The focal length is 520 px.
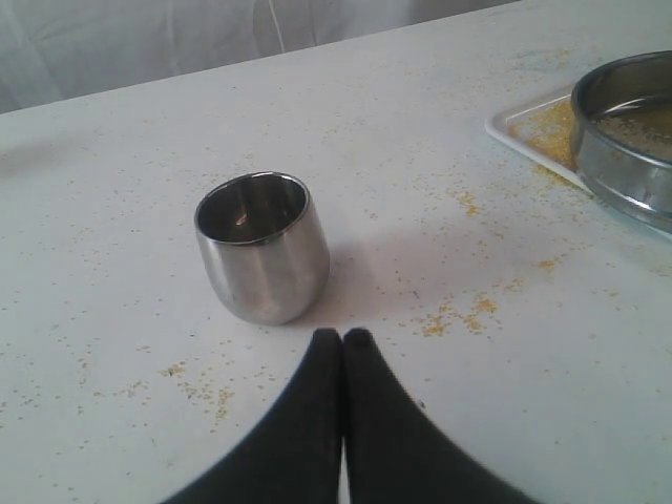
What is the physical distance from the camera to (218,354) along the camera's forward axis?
0.309 meters

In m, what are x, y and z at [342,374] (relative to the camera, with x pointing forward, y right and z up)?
(0.094, 0.002, -0.026)

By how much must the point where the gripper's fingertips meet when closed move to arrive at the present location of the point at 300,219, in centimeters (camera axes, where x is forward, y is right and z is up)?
(15.6, -2.0, 3.7)

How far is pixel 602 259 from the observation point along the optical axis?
12.83 inches

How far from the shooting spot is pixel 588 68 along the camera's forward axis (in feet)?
1.744

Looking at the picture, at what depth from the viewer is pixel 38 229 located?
437mm

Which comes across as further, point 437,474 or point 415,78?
point 415,78

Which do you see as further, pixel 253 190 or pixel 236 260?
pixel 253 190

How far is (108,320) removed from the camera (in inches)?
13.51

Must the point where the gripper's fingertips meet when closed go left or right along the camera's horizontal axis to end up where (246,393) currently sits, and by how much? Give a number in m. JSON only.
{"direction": "left", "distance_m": 0.050}

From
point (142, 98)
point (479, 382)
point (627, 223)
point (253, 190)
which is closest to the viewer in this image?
point (479, 382)

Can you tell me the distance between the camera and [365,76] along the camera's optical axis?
0.594 meters

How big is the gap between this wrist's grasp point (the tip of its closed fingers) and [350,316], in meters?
0.199

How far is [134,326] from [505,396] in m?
0.229

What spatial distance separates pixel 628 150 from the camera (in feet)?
1.073

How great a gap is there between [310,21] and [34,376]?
59.3 cm

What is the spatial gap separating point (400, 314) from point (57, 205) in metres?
0.331

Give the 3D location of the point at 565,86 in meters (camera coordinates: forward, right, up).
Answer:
(0.504, 0.223, 0.138)

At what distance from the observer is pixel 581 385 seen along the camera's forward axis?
26.2 cm

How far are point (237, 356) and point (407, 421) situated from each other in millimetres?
242

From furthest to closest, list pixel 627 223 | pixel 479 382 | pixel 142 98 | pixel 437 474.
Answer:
pixel 142 98 → pixel 627 223 → pixel 479 382 → pixel 437 474

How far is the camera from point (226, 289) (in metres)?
0.291

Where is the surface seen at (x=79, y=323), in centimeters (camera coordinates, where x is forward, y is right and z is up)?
(34.5, -16.9, -6.3)

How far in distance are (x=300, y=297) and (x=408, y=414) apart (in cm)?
22.0

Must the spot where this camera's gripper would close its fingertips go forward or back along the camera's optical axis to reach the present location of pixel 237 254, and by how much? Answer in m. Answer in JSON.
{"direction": "forward", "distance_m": 0.150}

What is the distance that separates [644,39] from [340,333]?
0.501 metres

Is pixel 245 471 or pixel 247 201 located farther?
pixel 247 201
